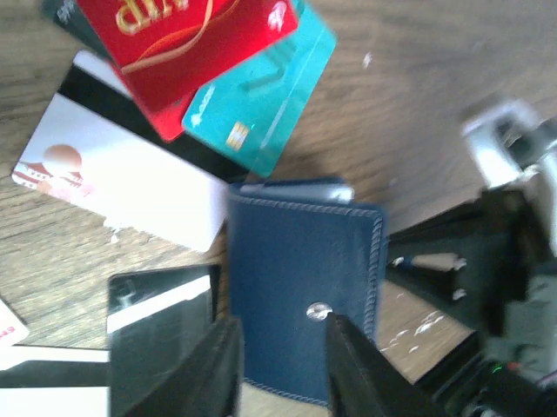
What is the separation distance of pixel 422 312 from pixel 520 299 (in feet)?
0.559

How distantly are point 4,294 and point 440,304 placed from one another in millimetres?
219

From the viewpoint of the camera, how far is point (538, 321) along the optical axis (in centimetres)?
15.5

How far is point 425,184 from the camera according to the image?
0.267 metres

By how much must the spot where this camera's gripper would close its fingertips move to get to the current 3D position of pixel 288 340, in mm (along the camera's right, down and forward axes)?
(2, 26, 64)

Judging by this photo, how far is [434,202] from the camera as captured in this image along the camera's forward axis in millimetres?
282

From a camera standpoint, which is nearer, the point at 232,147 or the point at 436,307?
the point at 232,147

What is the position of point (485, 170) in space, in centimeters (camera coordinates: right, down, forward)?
(10.2, -2.1, 17.0)

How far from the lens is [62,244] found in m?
0.135

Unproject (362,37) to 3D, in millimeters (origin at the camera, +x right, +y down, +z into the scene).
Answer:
(46, -100, 194)

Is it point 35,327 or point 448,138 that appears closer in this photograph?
point 35,327

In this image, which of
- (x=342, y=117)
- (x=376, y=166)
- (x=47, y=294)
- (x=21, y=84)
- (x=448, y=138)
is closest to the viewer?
(x=21, y=84)

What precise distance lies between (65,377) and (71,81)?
12.4 centimetres

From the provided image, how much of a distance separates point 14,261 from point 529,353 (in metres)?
0.229

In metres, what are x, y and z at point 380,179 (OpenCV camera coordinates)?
(0.068, -0.022, 0.235)

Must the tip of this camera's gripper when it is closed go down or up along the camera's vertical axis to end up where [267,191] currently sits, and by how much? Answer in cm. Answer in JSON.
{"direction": "up", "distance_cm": 4.4}

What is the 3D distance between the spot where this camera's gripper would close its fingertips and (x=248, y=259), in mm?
71

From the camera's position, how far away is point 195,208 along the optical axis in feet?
0.533

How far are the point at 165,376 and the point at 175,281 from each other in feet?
0.174

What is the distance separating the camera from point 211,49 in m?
0.144

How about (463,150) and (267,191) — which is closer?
(267,191)

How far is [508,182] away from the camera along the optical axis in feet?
0.545

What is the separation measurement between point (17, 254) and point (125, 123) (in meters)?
0.064

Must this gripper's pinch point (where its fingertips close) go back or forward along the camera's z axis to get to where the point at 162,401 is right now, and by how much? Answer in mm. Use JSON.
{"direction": "back", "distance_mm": 41}

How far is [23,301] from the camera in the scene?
132 mm

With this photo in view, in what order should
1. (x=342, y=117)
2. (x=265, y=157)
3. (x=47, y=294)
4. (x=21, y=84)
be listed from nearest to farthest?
1. (x=21, y=84)
2. (x=47, y=294)
3. (x=265, y=157)
4. (x=342, y=117)

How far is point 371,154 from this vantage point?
0.732 feet
